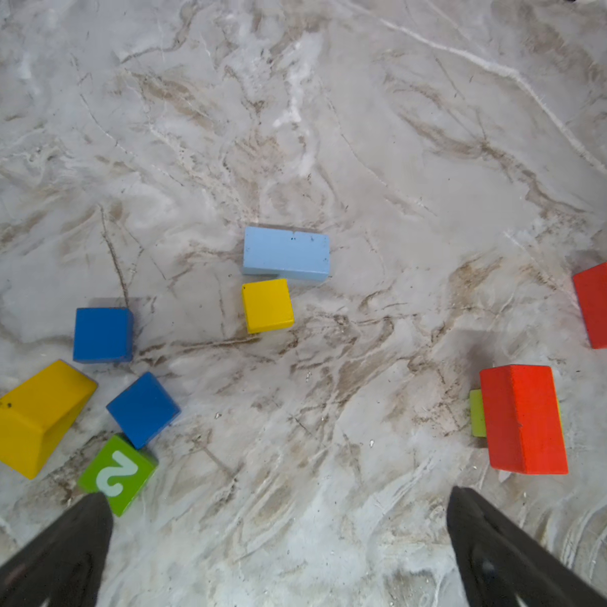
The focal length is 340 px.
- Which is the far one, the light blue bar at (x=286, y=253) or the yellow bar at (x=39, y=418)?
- The light blue bar.
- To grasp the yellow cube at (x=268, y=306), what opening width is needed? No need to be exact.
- 3 cm.
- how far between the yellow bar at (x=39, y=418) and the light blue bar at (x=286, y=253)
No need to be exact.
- 17 cm.
